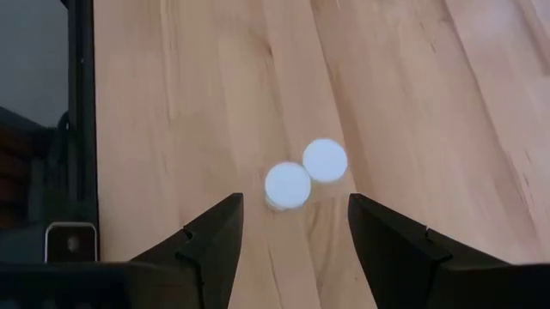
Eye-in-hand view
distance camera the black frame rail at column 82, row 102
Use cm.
23.0
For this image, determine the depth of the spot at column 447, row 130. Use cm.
24.6
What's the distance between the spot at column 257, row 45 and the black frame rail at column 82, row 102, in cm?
15.9
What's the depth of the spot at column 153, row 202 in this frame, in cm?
21.2
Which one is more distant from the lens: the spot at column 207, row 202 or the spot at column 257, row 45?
spot at column 257, row 45
